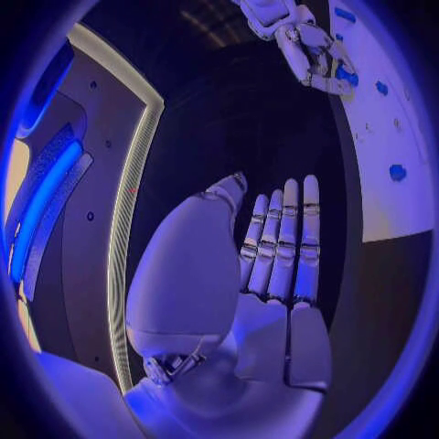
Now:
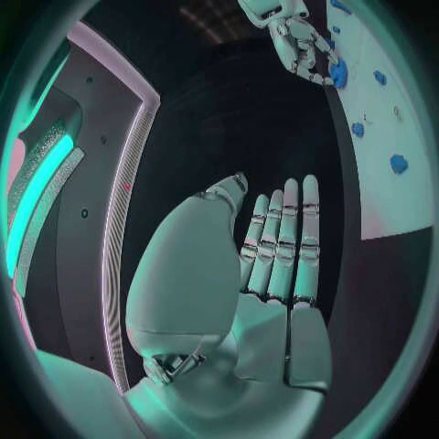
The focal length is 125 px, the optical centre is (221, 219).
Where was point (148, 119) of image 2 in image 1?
[152, 122]
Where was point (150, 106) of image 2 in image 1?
[154, 109]
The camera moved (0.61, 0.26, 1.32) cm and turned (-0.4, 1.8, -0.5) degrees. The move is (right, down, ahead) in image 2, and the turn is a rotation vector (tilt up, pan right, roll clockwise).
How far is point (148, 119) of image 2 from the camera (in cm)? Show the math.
Same point in image 1: (152, 122)
Lens distortion: too large to triangulate
Depth by eye ~ 124.8 cm
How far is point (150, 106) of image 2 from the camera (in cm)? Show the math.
Same point in image 1: (154, 109)
Lens distortion: too large to triangulate
Depth by eye ~ 125.9 cm
